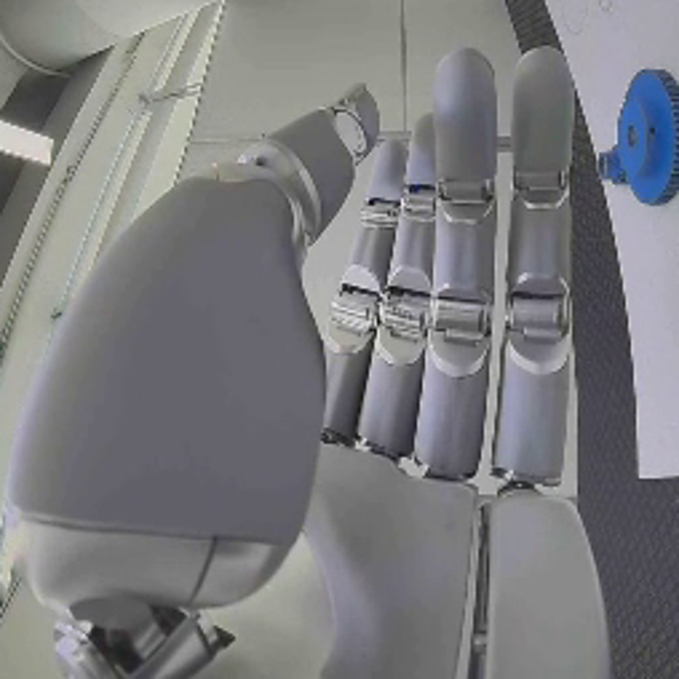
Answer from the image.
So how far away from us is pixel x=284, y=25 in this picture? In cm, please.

The range from the camera to pixel x=284, y=25 is 141.2 centimetres.

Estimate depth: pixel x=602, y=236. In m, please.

The estimated depth of pixel x=602, y=236 from the camera is 0.270 metres.

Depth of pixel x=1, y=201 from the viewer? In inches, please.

The z-distance from the camera to pixel x=1, y=201 is 51.7 inches.

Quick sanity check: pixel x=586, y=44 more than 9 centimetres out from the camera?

Yep.

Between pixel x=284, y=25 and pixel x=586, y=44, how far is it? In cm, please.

Going straight from pixel x=586, y=44 to pixel x=284, y=25 covers 162.5 centimetres.

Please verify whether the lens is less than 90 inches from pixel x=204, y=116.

Yep.

